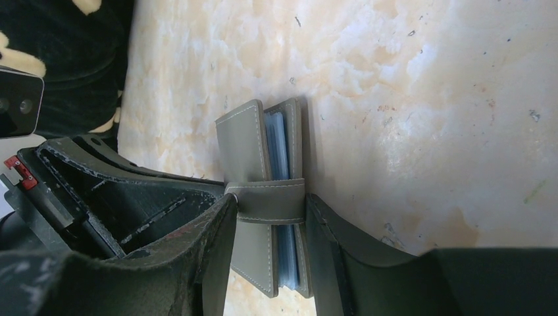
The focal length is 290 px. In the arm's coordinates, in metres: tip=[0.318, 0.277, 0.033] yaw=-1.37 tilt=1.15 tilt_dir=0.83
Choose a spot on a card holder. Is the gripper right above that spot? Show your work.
Card holder: pixel (270, 199)
Where the gripper would land: (271, 199)
Error right in the image: about 0.007 m
Error up in the image: about 0.002 m
Image right, in the arm's axes = (cos(yaw), sin(yaw)) = (cos(-1.37), sin(-1.37)) = (0.199, -0.980)
Image up, in the arm's axes = (-sin(yaw), cos(yaw)) = (0.980, 0.199)
Move = error right * image right + error up * image up = 0.007 * (0.199, -0.980) + 0.002 * (0.980, 0.199) = (0.003, -0.006) m
Target = tip + move = (0.318, 0.277) + (0.003, -0.006) = (0.321, 0.271) m
Distance to move = sqrt(0.003^2 + (-0.006)^2) = 0.007 m
Lined up (within 0.02 m)? 0.007 < 0.02, so yes
